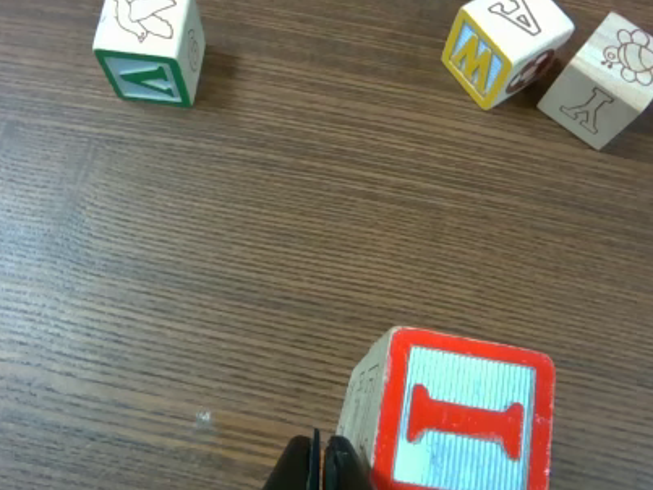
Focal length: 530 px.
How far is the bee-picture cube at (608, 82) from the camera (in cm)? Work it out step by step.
Real size ≈ 3.0 cm
Endpoints: (573, 55), (644, 109)
Apparent size = sqrt((644 - 573)^2 + (109 - 55)^2) = 89 px
Depth = focal length * real size / apparent size = 530 * 3.0 / 89 = 17.9 cm
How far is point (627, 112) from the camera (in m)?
0.183
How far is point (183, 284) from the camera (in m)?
0.187
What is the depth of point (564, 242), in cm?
19.7
